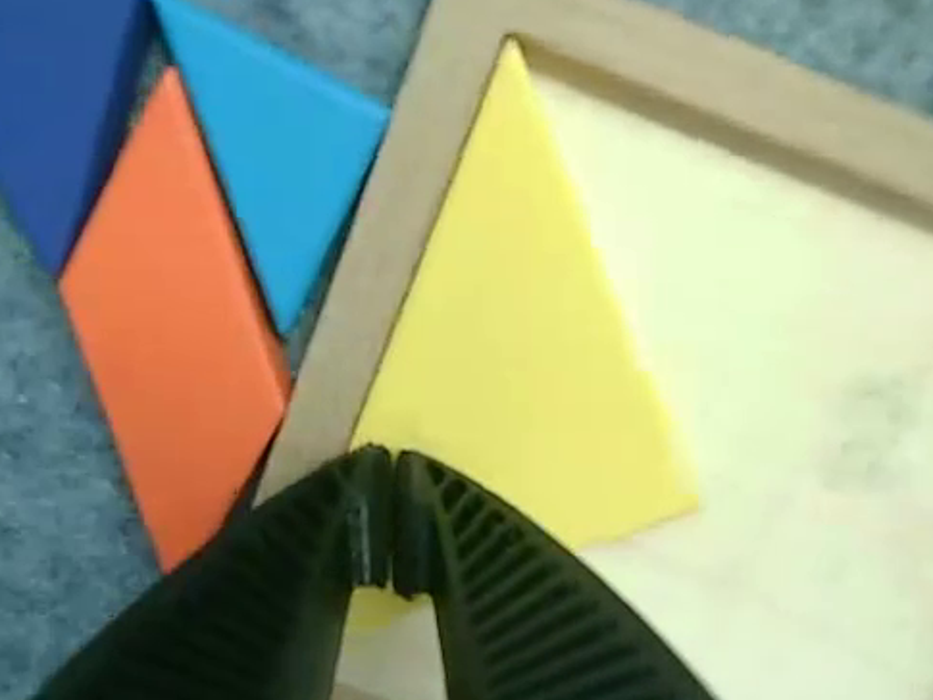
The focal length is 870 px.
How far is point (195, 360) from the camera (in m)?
0.11
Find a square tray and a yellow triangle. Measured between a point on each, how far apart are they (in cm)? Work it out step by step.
Square tray: at (393, 233), depth ≈ 10.6 cm
Yellow triangle: at (518, 331), depth ≈ 10.9 cm
Offset across the image ≈ 2.0 cm
Depth offset = 10.9 - 10.6 = 0.3 cm
Total distance = √(offset across the image² + depth offset²) = √(2.0² + 0.3²) = 2.0 cm
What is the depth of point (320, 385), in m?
0.11
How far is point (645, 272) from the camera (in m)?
0.11
